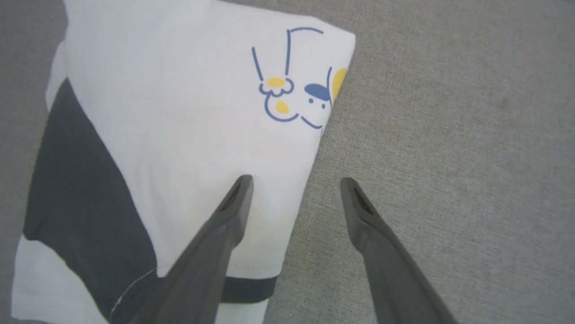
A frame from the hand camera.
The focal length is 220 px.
Input: Is the point at x=139, y=237 more in the foreground than the point at x=134, y=49? Yes or no?
Output: yes
Input: Estimate depth: the point at x=157, y=187. Report lengths in millimetres.
Output: 133 millimeters
Input: Depth of the point at x=387, y=147 from the viewer in millimetres?
Output: 145 millimeters
